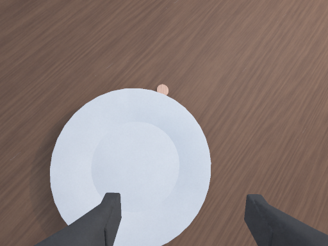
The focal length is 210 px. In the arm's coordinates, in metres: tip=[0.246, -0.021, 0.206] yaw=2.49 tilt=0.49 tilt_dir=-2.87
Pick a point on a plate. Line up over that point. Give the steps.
Plate: pixel (133, 164)
Where the gripper would land: (129, 173)
Offset right in the image ≈ 0.005 m
Offset up in the image ≈ 0.014 m
Image right, in the arm's axes = (cos(yaw), sin(yaw)) = (cos(2.49), sin(2.49)) = (-0.795, 0.606)
Image up, in the arm's axes = (-sin(yaw), cos(yaw)) = (-0.606, -0.795)
Move = offset right × image right + offset up × image up = 0.005 × (-0.795, 0.606) + 0.014 × (-0.606, -0.795) = (-0.012, -0.008) m
New position = tip + move = (0.246, -0.021) + (-0.012, -0.008) = (0.234, -0.029) m
Distance to move = √((-0.012)² + (-0.008)²) = 0.014 m
Already lined up (within 0.02 m)? 0.014 < 0.02, so yes
